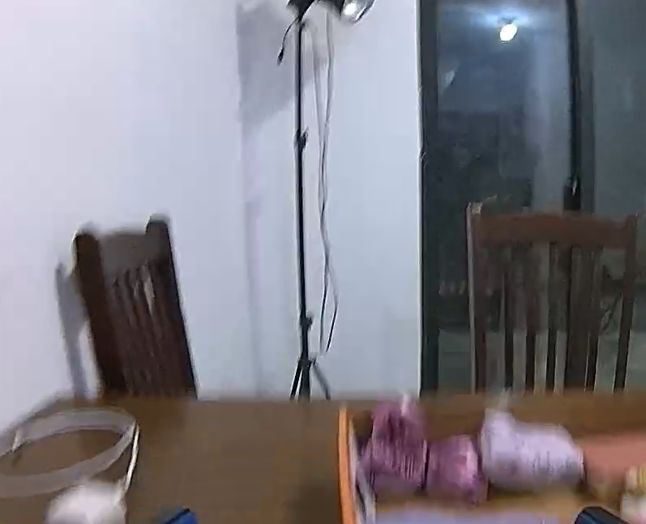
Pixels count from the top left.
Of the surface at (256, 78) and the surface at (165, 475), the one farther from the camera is the surface at (256, 78).
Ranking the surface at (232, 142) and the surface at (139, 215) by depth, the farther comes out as the surface at (232, 142).
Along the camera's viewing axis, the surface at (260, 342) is 2.1 m out.
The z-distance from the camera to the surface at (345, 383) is 2.1 m.
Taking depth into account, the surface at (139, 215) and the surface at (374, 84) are 1.1 m apart.
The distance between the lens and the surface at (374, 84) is 2.0 m.
